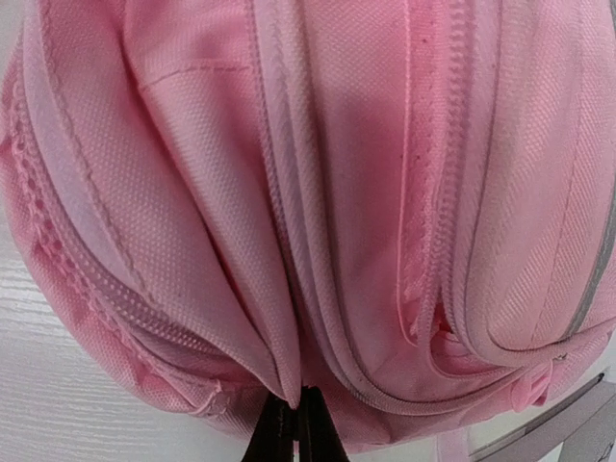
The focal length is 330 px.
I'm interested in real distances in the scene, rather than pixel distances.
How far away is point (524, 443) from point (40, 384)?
1.097ft

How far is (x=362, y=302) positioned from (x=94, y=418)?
0.469ft

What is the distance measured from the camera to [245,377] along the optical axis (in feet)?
0.318

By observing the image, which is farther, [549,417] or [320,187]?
[549,417]

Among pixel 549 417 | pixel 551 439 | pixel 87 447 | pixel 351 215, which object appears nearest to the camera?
pixel 351 215

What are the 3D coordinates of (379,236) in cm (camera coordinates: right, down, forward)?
(2.1, 0.1, 8.6)

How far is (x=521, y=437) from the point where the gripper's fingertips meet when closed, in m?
0.247

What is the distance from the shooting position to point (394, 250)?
86 mm

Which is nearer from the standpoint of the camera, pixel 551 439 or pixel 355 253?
pixel 355 253

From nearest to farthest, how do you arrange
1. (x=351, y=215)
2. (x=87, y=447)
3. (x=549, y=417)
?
1. (x=351, y=215)
2. (x=87, y=447)
3. (x=549, y=417)

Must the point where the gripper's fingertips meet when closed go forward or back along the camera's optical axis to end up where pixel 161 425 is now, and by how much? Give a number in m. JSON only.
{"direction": "forward", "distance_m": 0.040}

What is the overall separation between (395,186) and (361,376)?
56 mm

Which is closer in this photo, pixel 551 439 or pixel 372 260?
pixel 372 260

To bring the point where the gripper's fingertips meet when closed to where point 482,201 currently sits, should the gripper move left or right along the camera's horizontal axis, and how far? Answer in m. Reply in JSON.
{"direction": "right", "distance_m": 0.043}

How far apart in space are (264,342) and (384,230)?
4.7 centimetres

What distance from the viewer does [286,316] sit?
3.58 inches

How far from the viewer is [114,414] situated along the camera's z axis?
12.7 cm

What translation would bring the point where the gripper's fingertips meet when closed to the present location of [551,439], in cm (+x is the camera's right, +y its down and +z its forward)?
(20.2, 11.7, 8.4)

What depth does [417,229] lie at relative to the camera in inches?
3.31

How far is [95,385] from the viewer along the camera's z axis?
12.6cm

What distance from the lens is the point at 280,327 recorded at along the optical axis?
0.090 metres

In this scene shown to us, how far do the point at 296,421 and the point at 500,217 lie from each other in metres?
0.072

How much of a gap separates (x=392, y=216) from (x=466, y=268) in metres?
0.024

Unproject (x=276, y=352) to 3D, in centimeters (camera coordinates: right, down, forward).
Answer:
(-0.7, 3.4, 9.0)

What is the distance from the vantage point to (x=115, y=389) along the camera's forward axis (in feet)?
0.424

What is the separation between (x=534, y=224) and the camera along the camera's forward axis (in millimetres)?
74

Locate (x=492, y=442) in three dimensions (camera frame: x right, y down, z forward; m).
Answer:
(0.151, 0.166, 0.195)
